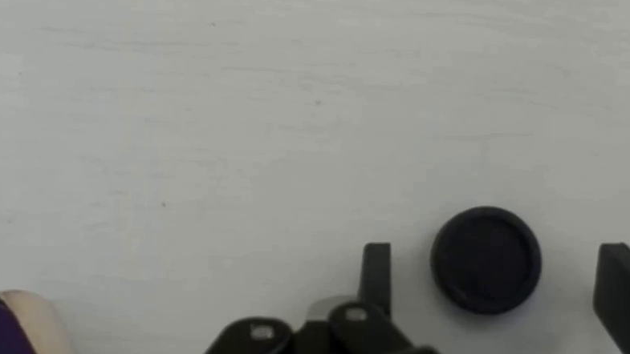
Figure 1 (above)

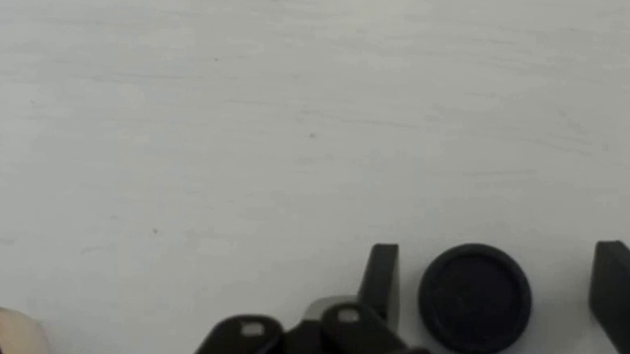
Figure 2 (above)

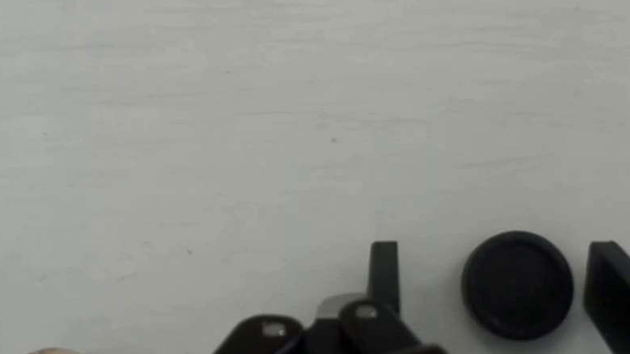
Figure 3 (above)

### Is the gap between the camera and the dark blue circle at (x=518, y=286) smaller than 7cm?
nope

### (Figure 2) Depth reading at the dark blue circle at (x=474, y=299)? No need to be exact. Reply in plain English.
About 16cm from the camera.

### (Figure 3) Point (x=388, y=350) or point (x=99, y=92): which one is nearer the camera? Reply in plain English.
Closer: point (x=388, y=350)

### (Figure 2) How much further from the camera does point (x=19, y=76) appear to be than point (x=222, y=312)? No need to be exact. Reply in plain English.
That's about 3cm.

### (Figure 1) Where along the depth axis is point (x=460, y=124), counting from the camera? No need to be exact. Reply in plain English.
It's 18cm away.

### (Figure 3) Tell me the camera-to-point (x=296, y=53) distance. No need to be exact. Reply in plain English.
About 19cm.

